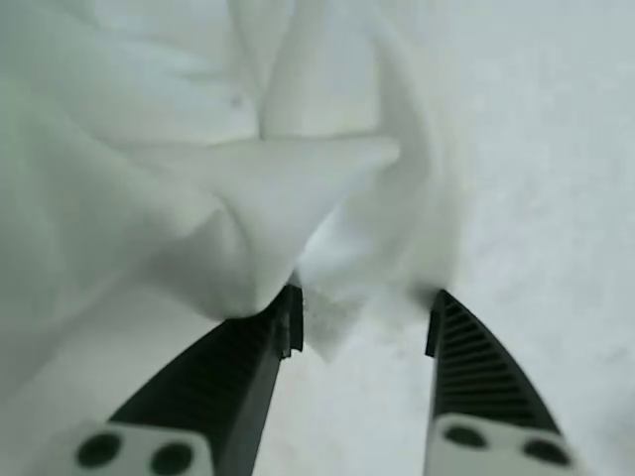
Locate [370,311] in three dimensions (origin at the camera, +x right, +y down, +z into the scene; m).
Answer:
(0.019, 0.025, 0.143)

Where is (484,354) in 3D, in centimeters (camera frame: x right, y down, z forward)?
(4.3, 3.0, 11.3)

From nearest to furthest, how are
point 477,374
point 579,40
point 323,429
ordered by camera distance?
point 579,40, point 477,374, point 323,429

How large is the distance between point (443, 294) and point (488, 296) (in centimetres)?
1.6

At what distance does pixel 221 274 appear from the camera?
14.3cm

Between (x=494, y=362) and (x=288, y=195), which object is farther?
(x=288, y=195)

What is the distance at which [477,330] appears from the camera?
0.121 m

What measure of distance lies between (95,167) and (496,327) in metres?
0.123

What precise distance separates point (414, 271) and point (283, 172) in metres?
0.050

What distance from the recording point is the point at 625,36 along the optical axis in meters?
0.082

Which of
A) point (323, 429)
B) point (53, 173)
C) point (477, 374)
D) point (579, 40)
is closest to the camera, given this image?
point (579, 40)

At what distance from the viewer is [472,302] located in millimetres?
129

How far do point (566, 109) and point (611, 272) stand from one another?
48mm

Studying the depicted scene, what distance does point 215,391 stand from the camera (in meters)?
0.102

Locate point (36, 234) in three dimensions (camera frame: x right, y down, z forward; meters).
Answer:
(-0.081, 0.001, 0.133)

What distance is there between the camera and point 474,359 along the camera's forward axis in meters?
0.111

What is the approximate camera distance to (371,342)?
13.8 cm

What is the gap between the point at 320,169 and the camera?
0.127 m

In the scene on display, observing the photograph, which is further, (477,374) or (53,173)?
(53,173)

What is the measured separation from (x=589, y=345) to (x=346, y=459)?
3.92 inches

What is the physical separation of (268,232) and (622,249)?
0.302 ft

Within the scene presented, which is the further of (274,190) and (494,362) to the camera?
(274,190)

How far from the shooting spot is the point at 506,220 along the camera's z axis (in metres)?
0.109
